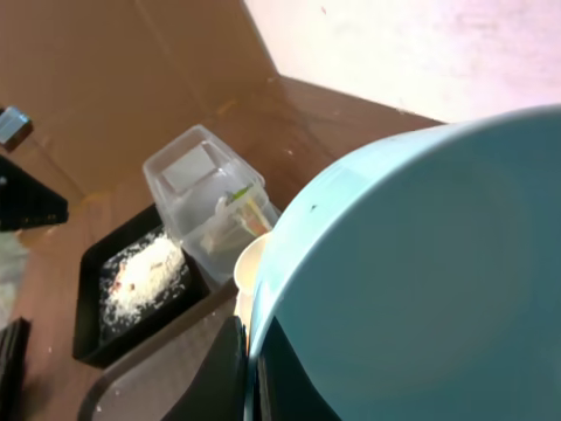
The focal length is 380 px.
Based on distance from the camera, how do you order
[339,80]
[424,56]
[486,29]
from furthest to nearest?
[339,80] > [424,56] > [486,29]

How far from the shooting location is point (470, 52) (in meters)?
0.45

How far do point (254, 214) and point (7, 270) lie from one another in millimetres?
871

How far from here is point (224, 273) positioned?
0.49m

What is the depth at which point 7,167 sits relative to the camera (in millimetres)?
343

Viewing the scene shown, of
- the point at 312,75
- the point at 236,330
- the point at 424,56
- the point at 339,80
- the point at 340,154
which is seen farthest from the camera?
the point at 312,75

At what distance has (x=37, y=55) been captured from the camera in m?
0.79

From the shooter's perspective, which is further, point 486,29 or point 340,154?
point 340,154

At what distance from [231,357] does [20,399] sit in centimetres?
62.1

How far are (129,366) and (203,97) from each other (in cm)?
72.5

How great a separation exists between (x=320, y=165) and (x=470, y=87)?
0.23 meters

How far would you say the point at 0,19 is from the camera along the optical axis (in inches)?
29.02

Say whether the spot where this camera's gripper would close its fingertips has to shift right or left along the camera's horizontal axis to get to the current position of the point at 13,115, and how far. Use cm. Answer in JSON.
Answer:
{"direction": "left", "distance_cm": 28.0}

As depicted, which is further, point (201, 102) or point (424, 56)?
point (201, 102)

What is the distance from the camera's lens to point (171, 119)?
97.2 cm

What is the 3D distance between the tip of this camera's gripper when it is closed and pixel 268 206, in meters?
0.38

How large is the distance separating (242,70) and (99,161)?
0.45 meters

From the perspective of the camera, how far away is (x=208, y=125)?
0.99 meters

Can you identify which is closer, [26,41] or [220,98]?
[26,41]

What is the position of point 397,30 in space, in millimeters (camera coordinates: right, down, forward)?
(159, -246, 533)

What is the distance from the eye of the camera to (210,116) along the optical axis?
101.2 centimetres

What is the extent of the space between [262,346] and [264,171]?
0.62m

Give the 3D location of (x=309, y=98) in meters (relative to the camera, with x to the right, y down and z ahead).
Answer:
(0.061, -0.243, 0.834)

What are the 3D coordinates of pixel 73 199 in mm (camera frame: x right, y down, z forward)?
(-546, -29, 948)

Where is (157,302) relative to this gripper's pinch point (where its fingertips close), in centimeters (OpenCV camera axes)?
(-16.7, 9.7, 43.5)

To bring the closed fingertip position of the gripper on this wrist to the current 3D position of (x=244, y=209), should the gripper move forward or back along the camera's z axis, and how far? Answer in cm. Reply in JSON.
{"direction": "forward", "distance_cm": 34.6}

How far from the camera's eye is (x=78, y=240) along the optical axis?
81.7 centimetres
